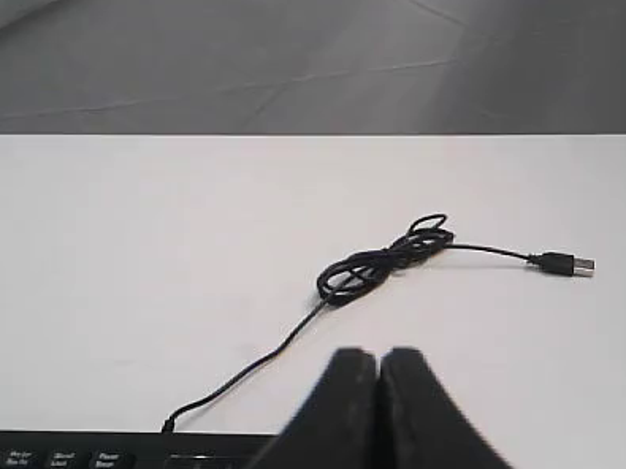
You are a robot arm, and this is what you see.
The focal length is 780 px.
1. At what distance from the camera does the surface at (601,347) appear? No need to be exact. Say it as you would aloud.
four hundred thirty millimetres
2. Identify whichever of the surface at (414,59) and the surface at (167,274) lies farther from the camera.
the surface at (414,59)
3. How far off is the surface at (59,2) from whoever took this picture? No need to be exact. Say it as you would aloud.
one thousand one hundred eighty-eight millimetres
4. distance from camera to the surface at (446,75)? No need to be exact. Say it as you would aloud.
one thousand two hundred millimetres
